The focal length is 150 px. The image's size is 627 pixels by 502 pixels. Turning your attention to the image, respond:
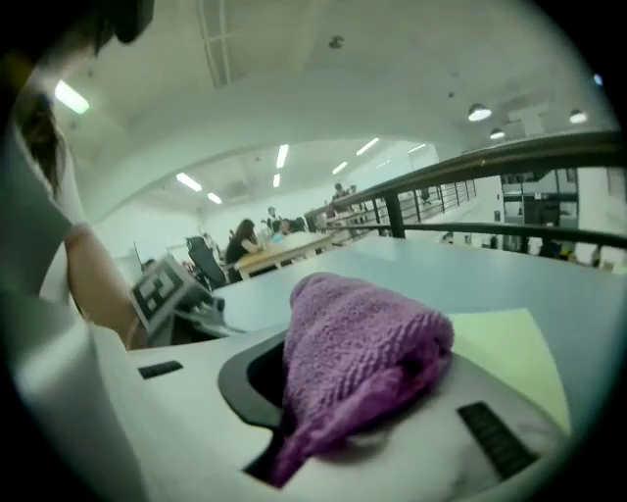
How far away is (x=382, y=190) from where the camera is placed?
690 mm

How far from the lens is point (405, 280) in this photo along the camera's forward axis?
31.0 centimetres

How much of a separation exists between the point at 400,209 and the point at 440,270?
449 millimetres

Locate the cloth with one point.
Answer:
[367, 333]

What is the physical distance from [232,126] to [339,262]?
98.38 inches

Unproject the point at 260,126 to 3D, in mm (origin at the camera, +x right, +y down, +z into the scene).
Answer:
(-803, -1816, 1775)

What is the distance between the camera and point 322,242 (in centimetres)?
120.8

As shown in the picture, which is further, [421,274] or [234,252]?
[234,252]

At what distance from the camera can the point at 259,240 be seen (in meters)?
1.481

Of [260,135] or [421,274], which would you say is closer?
[421,274]

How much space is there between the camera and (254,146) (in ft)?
6.103

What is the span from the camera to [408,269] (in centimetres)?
35.3

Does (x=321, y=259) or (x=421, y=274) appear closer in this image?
(x=421, y=274)

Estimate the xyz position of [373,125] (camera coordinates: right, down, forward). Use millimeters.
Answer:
(1159, -2370, 2266)

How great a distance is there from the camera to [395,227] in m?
0.691

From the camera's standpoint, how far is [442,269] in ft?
0.967

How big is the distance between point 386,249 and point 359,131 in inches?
109.84

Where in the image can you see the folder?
(509, 353)

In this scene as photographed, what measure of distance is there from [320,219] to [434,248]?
1.786 m
